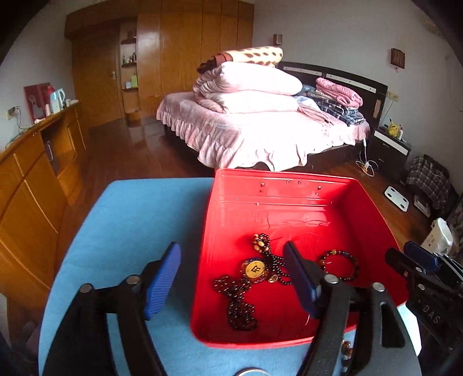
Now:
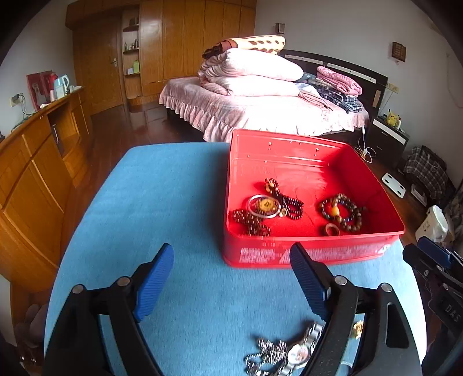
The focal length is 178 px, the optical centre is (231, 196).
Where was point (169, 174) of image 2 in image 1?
[146, 223]
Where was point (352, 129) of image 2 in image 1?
[353, 143]
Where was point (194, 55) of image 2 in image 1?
[192, 68]
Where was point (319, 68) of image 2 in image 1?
[318, 80]
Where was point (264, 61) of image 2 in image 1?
[261, 74]
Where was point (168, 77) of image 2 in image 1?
[166, 91]
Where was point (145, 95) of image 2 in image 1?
[143, 109]
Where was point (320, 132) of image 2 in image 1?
[321, 149]
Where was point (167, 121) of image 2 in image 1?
[164, 137]
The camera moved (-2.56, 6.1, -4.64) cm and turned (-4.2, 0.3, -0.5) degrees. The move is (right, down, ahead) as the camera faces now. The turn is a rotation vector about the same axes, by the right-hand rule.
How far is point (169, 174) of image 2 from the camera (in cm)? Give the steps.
In image 1: (146, 223)
Lens distortion: too large to triangulate
Estimated depth ≈ 30.4 cm
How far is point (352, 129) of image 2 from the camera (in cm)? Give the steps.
In image 1: (353, 143)
Lens distortion: too large to triangulate
Estimated depth ≈ 138.1 cm
